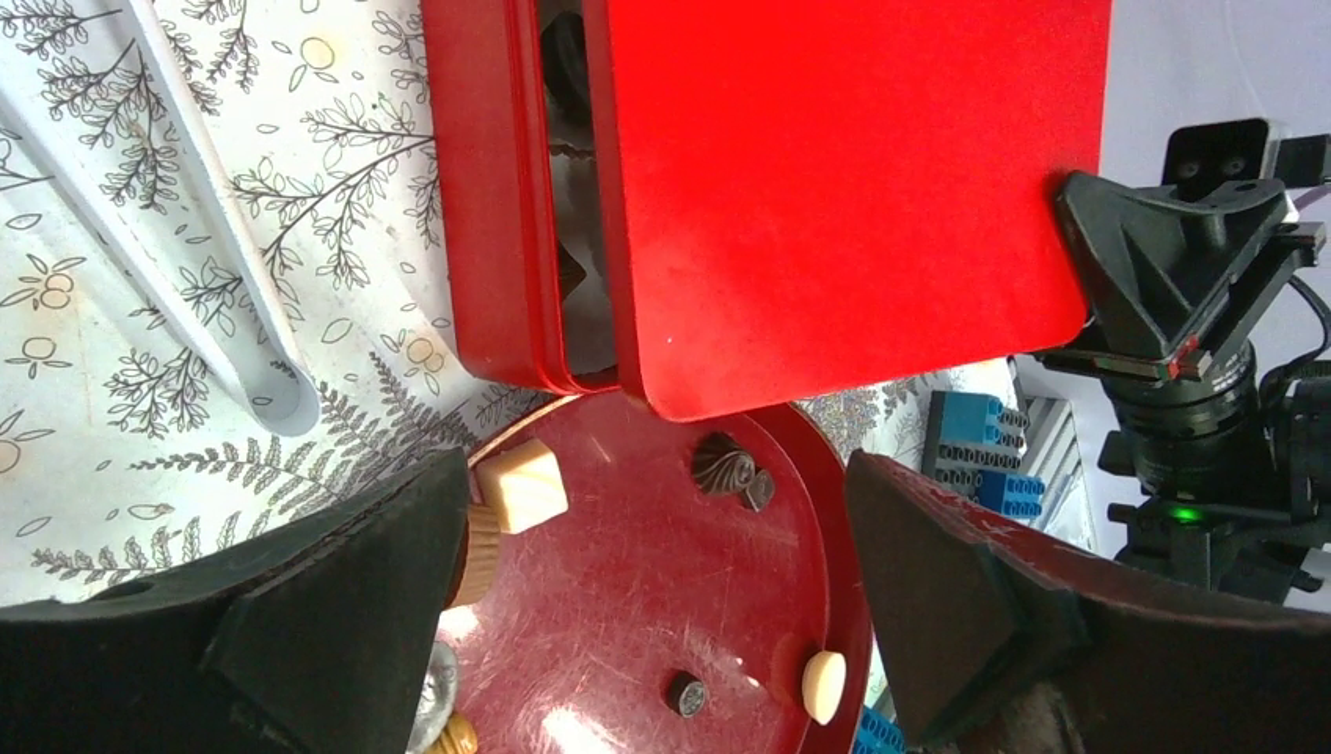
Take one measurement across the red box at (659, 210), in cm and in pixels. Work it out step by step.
Physical size ≈ 21.2 cm
Endpoints: (446, 210), (1050, 210)
Size in the image = 1050 - 446 = 604 px
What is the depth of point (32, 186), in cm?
16.2
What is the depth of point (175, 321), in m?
0.167
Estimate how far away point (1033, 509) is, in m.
0.494
